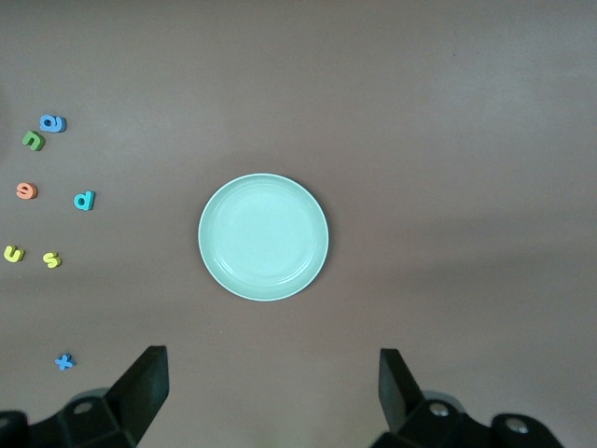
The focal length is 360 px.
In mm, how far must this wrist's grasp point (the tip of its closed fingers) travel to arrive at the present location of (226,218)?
417

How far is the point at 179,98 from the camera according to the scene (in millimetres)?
540

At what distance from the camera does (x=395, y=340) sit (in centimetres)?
60.3

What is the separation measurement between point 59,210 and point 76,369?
0.923 feet

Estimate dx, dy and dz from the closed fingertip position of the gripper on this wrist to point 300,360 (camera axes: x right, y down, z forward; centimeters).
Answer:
(1.1, 17.1, 45.1)

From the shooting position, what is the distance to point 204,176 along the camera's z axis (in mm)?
561

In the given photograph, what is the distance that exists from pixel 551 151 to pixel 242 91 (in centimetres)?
47.6

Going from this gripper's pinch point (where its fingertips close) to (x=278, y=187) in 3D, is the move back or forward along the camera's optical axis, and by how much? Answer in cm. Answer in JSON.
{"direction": "forward", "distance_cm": 38.4}

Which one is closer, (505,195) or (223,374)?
(505,195)

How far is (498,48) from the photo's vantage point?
517 millimetres

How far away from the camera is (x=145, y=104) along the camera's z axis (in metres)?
0.543

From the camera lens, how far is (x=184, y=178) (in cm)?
56.2

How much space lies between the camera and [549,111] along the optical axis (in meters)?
0.531

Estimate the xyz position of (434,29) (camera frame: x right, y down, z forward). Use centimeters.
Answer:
(19.2, -28.2, 51.5)

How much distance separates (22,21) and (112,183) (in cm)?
26.0

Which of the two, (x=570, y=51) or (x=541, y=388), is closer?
(x=570, y=51)

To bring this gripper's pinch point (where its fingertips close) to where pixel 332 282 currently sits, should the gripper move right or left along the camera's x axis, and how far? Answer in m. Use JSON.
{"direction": "right", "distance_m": 0.062}

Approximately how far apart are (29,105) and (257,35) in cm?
36.6

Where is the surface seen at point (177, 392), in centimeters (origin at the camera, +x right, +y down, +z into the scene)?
(-21.7, 29.4, 63.2)

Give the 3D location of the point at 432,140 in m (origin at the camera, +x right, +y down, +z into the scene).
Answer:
(0.198, -0.128, 0.543)

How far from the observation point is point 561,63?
20.43 inches

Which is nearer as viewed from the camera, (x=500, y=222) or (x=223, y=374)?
(x=500, y=222)

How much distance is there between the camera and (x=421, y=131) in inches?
21.28

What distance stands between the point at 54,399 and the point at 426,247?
2.301 feet

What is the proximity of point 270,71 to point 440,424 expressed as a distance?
0.522m
